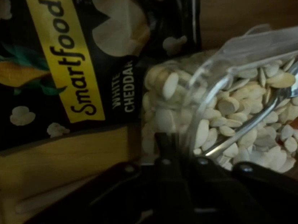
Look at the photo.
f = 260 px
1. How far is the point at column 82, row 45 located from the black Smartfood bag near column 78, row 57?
8mm
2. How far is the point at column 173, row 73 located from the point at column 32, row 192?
167mm
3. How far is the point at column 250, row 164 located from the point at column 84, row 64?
110mm
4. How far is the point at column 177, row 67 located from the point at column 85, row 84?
61mm
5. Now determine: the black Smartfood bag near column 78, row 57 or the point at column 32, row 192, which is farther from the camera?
the point at column 32, row 192
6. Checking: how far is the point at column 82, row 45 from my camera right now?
160mm
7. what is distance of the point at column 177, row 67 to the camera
165mm
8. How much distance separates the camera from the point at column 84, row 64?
165mm
